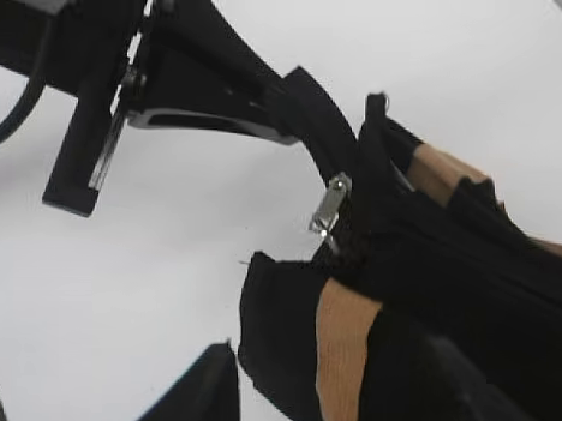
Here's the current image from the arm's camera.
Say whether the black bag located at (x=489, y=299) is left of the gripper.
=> no
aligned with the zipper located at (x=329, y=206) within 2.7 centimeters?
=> yes
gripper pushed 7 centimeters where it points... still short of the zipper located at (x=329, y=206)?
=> yes
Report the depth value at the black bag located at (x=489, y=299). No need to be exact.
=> 25 centimeters
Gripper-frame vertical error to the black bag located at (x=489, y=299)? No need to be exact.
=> 4 centimeters down
